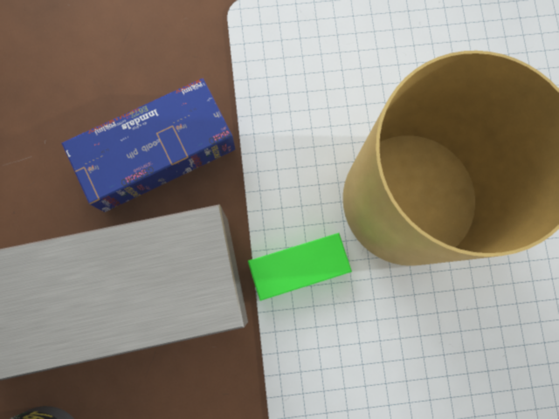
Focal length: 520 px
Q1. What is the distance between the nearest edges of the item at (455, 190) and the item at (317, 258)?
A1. ~0.009 m

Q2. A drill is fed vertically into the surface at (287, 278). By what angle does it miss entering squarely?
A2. ~0 deg

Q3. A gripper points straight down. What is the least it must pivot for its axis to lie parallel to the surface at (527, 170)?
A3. ~1 deg

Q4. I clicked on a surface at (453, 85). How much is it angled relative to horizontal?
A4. ~89 deg

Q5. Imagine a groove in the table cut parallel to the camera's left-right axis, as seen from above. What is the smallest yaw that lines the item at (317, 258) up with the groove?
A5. ~17 deg

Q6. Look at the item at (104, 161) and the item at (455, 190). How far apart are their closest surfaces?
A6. ~0.071 m

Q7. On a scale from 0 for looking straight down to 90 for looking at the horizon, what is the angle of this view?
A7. ~9 deg

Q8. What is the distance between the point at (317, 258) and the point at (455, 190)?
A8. ~0.097 m

